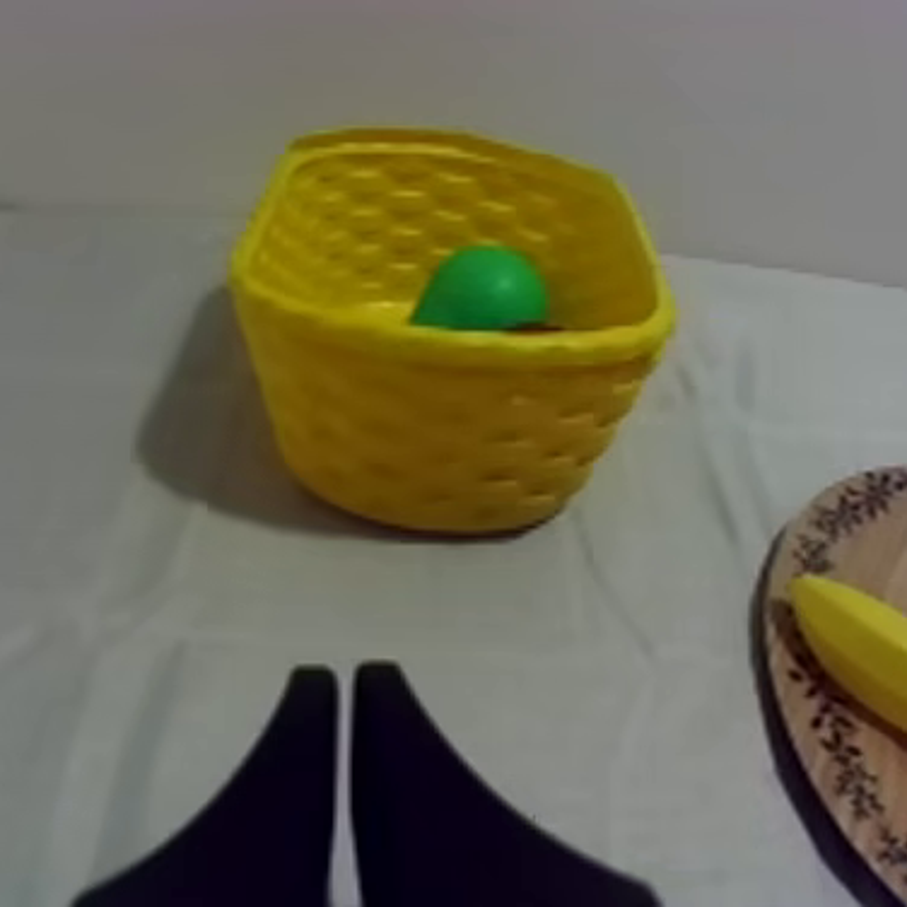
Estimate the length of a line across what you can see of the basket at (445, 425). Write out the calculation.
True size ≈ 16.6 cm
Edges: (233, 278), (641, 385)
Size in pixels = √((641 - 233)² + (385 - 278)²) = 422 px
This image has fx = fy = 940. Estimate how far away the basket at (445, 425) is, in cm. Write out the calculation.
Depth = focal length × true size / size in pixels = 940 × 16.6 / 422 = 37.0 cm
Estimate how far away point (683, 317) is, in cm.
57.1
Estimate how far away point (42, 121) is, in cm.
67.0
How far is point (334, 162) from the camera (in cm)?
50.8
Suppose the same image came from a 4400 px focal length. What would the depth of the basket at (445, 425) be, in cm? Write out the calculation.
Depth = focal length × true size / size in pixels = 4400 × 16.6 / 422 = 173.1 cm
